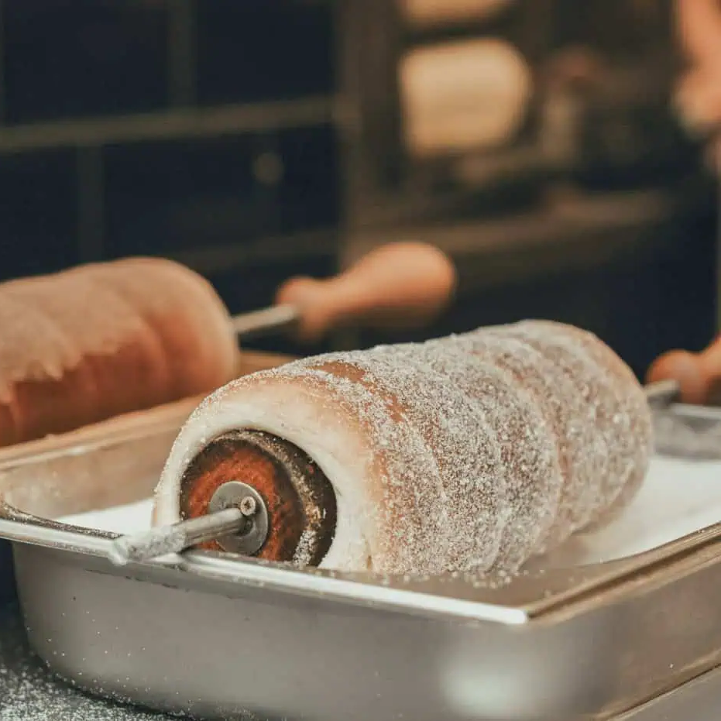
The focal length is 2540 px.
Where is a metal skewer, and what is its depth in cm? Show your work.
Pixel: (242, 499)
Edges: (108, 555), (675, 382)
Span in the image = √((675 − 108)² + (555 − 382)²) = 593 px
Real span ≈ 25.5 cm
Distance from the camera = focal length × real span / span in the image = 2540 × 25.5 / 593 = 109.2 cm
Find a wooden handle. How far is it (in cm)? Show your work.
Pixel: (376, 290)
Edges: (279, 301), (454, 273)
Span in the image = √((454 − 279)² + (301 − 273)²) = 177 px
Real span ≈ 10.9 cm
Distance from the camera = focal length × real span / span in the image = 2540 × 10.9 / 177 = 156.4 cm
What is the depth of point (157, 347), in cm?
144.9
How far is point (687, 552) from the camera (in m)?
1.08
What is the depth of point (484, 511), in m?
1.14
